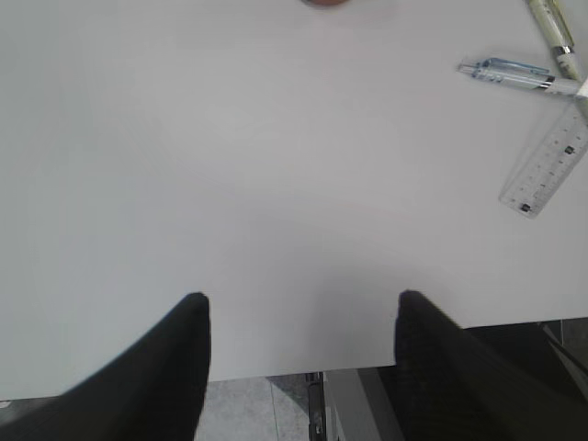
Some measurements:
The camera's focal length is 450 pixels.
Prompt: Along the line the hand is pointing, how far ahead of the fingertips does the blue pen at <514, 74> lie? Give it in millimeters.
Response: approx. 236mm

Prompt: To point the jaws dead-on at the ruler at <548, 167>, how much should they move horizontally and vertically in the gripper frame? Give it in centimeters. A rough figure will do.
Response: right by 18cm, then down by 2cm

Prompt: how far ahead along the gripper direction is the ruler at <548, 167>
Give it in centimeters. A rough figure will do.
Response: approx. 22cm

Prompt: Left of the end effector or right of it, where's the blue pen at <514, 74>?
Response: right

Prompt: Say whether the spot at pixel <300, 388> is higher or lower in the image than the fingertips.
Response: lower

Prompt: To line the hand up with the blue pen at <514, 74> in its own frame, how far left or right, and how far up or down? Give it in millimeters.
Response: right by 153mm, then up by 43mm

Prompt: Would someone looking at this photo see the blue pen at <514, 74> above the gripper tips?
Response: yes

